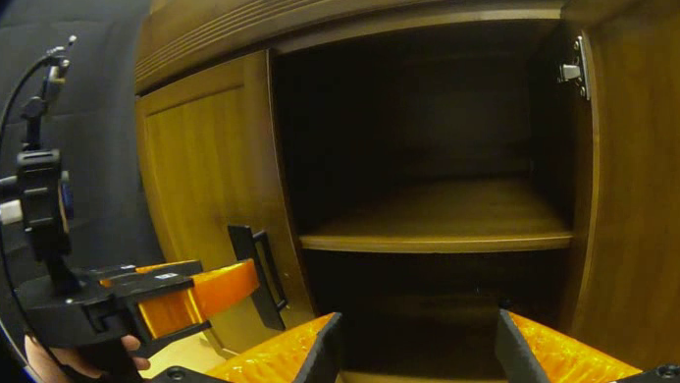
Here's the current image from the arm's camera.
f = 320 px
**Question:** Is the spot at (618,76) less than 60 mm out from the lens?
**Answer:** no

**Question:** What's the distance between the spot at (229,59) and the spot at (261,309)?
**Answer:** It's about 307 mm.

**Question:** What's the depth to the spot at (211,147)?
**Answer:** Roughly 332 mm.

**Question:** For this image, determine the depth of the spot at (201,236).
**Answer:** Roughly 388 mm from the viewpoint.

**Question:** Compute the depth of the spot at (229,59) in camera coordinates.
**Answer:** 302 mm or so.

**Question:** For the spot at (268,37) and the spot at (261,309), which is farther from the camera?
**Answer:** The spot at (261,309) is the farther one.

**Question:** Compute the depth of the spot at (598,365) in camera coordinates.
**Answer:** Its depth is about 64 mm.

